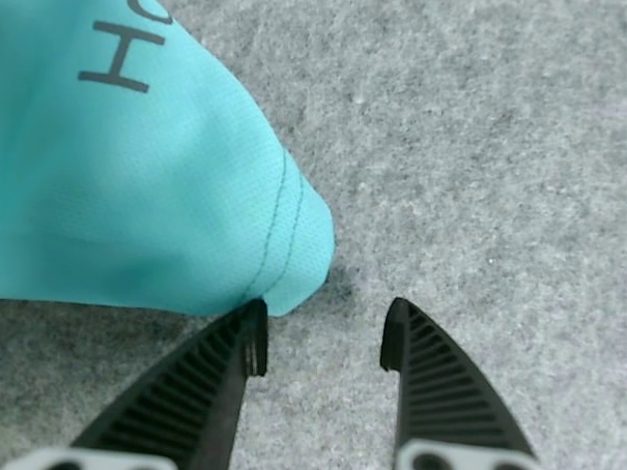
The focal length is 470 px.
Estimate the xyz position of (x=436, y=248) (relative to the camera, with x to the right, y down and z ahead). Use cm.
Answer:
(3.8, 0.4, 14.4)

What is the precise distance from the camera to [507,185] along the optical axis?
14.4 cm

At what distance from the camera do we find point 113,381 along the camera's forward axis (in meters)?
0.144

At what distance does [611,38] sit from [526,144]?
42 millimetres

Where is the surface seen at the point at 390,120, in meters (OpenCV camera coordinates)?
(0.023, -0.035, 0.144)

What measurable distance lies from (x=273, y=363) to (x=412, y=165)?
7.4 centimetres

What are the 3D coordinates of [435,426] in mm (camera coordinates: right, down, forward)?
(22, 34, 84)

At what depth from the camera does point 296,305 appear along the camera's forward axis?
13.9 cm

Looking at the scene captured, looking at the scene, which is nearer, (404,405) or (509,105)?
(404,405)

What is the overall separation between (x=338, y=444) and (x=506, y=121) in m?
0.111

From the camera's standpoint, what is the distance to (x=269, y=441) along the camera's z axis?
0.474 ft

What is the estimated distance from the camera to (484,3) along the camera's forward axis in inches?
5.66

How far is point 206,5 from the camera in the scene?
143mm

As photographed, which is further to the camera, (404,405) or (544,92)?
(544,92)

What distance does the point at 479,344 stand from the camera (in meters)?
0.144

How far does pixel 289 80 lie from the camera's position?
14.3 cm

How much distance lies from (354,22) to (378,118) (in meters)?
0.030

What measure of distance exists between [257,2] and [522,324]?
0.417ft

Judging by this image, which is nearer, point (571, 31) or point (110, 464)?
point (110, 464)

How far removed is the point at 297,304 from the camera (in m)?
0.139
